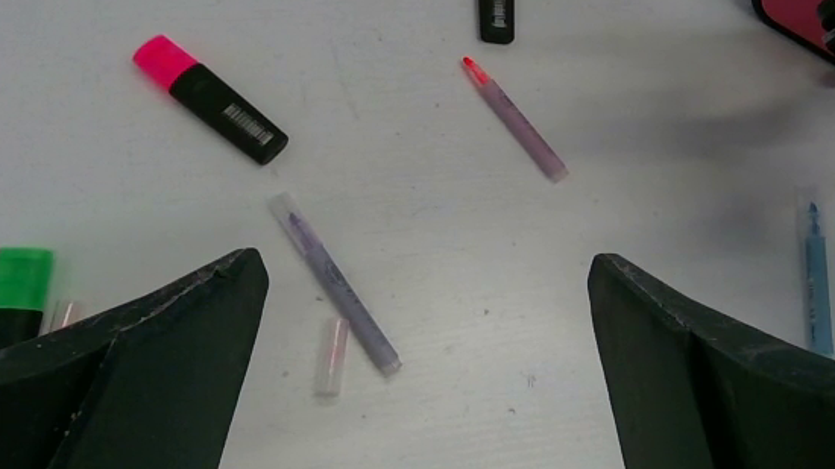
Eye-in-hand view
Query: Report the depth value at the purple pen at pixel (515, 123).
a. 0.185 meters
b. 0.816 meters
c. 0.389 meters
d. 1.712 meters
Result: c.
Query: Report the depth value at the pink-capped highlighter at pixel (164, 62).
a. 0.355 meters
b. 1.531 meters
c. 0.737 meters
Result: a.
Query: Can I get the width of the pink-capped highlighter at pixel (164, 62)?
a. 0.012 meters
b. 0.026 meters
c. 0.005 meters
Result: b.
Query: Work out how long the pink-capped highlighter at pixel (164, 62) is.
a. 0.107 meters
b. 0.057 meters
Result: a.
